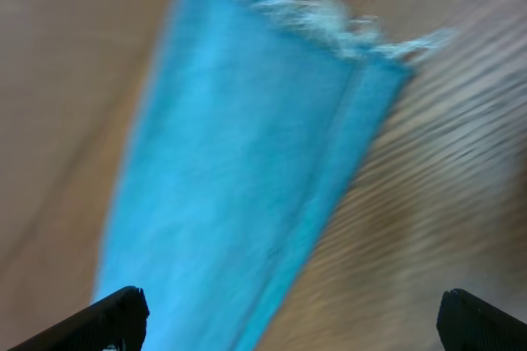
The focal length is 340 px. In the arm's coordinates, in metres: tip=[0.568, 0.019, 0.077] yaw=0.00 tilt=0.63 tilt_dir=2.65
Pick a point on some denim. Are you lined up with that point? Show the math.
Denim: at (265, 109)
Going straight down, the gripper lands at: (383, 236)
Offset right in the image ~ -0.070 m
Offset up in the image ~ 0.063 m
Image right, in the arm's axes = (cos(yaw), sin(yaw)) = (cos(0.00), sin(0.00)) = (1.000, 0.000)
Image up, in the arm's axes = (-sin(yaw), cos(yaw)) = (0.000, 1.000)
Move = offset right * image right + offset up * image up = -0.070 * (1.000, 0.000) + 0.063 * (0.000, 1.000) = (-0.070, 0.063) m
Target = tip + move = (0.568, 0.019) + (-0.070, 0.063) = (0.498, 0.082) m
Distance to move = sqrt((-0.070)**2 + 0.063**2) = 0.094 m
Lined up (within 0.02 m)? 0.094 >= 0.02, so no
